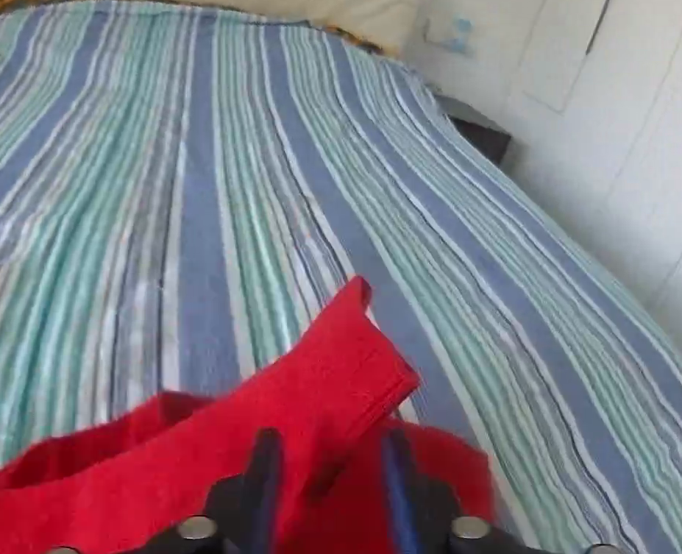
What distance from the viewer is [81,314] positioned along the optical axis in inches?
13.92

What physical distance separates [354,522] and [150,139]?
699 millimetres

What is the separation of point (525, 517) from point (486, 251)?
0.422 meters

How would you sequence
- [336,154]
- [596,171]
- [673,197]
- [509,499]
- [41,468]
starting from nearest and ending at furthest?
[41,468] → [509,499] → [336,154] → [673,197] → [596,171]

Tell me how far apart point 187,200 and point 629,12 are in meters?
1.640

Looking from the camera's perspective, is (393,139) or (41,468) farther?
(393,139)

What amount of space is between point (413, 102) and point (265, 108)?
47.6 cm

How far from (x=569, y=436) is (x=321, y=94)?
3.245 feet

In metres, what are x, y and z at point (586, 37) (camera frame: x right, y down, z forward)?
(0.956, -0.957, 1.402)

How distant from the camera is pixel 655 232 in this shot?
3.852ft

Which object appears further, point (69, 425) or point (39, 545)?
point (69, 425)

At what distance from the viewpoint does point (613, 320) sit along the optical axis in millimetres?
590

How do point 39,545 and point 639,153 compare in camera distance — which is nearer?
point 39,545

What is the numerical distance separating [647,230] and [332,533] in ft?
4.599

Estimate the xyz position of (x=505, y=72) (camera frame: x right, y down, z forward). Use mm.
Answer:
(731, -923, 1779)

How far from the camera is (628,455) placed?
39.8 centimetres

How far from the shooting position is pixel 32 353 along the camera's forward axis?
1.001 feet

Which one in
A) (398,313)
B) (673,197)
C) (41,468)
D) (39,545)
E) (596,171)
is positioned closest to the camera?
(39,545)

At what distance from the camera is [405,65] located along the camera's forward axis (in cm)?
142.9

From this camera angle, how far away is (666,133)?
3.659 feet

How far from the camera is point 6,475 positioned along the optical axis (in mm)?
209

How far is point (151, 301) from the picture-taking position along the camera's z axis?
39.1cm

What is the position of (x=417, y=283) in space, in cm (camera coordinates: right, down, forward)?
(9.1, 0.7, 53.2)
